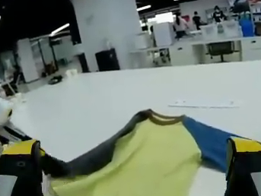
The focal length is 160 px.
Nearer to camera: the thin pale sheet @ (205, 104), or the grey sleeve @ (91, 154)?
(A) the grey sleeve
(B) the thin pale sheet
(A) the grey sleeve

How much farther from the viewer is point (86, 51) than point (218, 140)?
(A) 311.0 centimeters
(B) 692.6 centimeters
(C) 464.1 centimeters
(A) 311.0 centimeters

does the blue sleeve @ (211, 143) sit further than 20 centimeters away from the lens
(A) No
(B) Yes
(B) Yes

